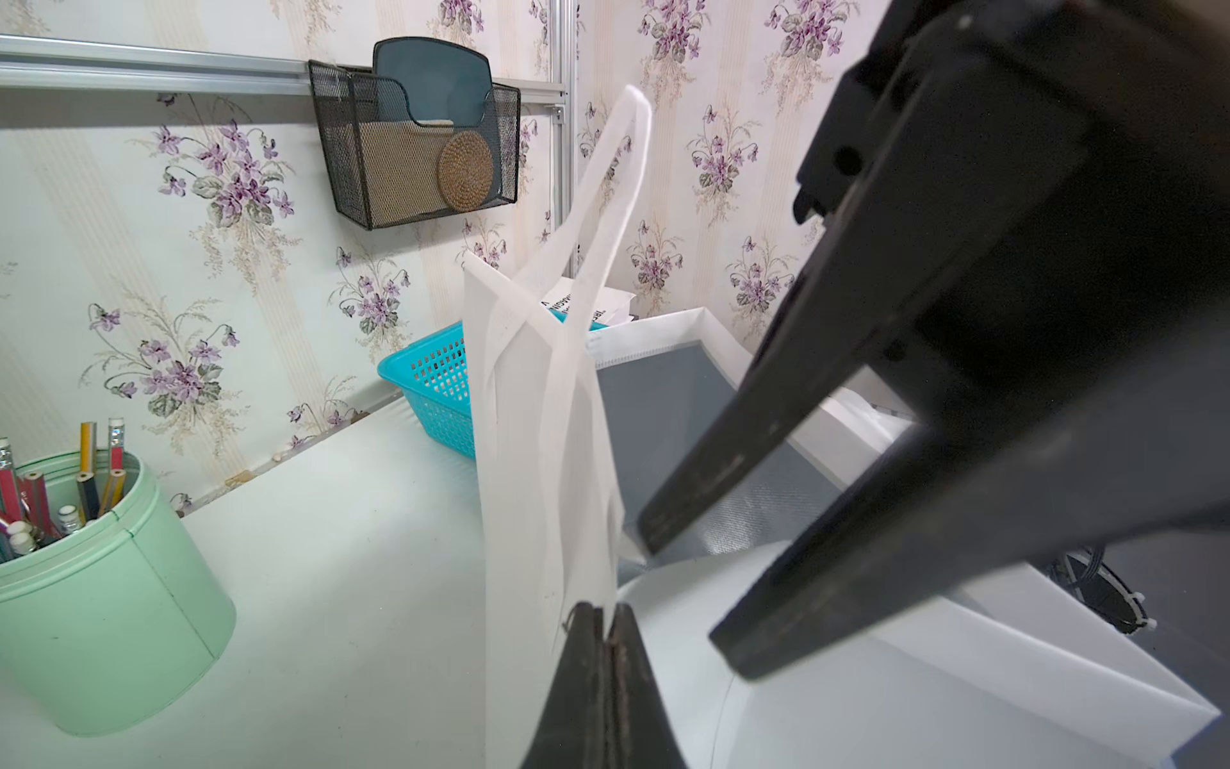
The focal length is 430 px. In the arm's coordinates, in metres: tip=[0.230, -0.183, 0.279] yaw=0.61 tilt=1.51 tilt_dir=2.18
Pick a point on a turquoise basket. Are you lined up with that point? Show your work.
Turquoise basket: pixel (446, 404)
Going straight down, the gripper lands at: (607, 623)
Offset right in the image: about -0.162 m
Offset up in the image: about 0.332 m
Image right, in the arm's axes = (cos(yaw), sin(yaw)) = (cos(0.61), sin(0.61)) = (0.820, 0.573)
Image up, in the arm's axes = (-sin(yaw), cos(yaw)) = (-0.573, 0.820)
Move = offset right * image right + offset up * image up = -0.162 * (0.820, 0.573) + 0.332 * (-0.573, 0.820) = (-0.323, 0.179) m
Target = tip + move = (0.230, -0.183) + (-0.323, 0.179) = (-0.093, -0.004) m
Length of the move = sqrt((-0.323)^2 + 0.179^2) = 0.369 m
Lined up (within 0.02 m)? 0.369 >= 0.02, so no
